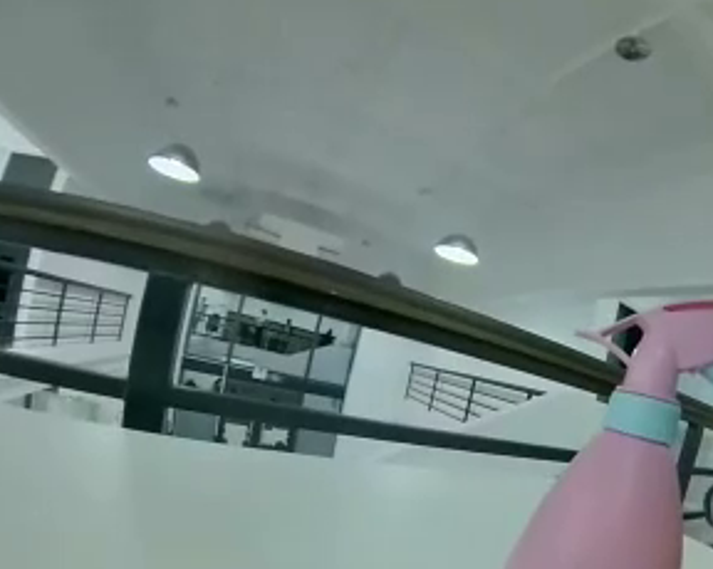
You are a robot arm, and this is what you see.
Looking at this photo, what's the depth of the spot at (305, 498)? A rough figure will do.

Around 14 inches

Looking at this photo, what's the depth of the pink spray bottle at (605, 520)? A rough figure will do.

Around 3 inches

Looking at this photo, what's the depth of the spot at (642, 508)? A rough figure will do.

Around 3 inches

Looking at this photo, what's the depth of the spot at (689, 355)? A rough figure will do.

Around 4 inches

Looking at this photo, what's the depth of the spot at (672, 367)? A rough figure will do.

Around 4 inches

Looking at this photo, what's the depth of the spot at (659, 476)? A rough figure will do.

Around 3 inches

